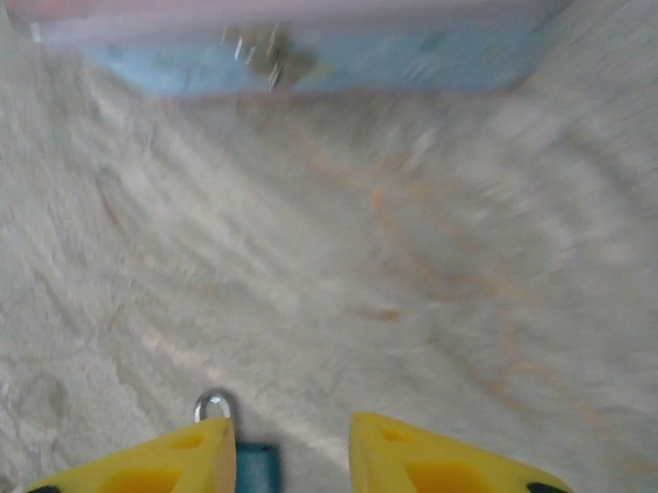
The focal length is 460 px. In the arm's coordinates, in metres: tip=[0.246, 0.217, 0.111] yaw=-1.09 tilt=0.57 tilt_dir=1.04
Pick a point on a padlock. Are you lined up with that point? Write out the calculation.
Padlock: at (258, 486)
Going straight down, the gripper lands at: (368, 358)
Gap right in the picture ≈ -0.047 m
Gap up in the picture ≈ -0.056 m
Picture right, in the arm's axes = (cos(yaw), sin(yaw)) = (cos(-1.09), sin(-1.09)) = (0.462, -0.887)
Picture up, in the arm's axes = (-sin(yaw), cos(yaw)) = (0.887, 0.462)
Move = gap right · picture right + gap up · picture up = -0.047 · (0.462, -0.887) + (-0.056) · (0.887, 0.462) = (-0.071, 0.016) m
Target = tip + move = (0.246, 0.217) + (-0.071, 0.016) = (0.175, 0.233) m
Length of the move = √((-0.071)² + 0.016²) = 0.073 m
Lined up (within 0.02 m)? 0.073 ≥ 0.02, so no
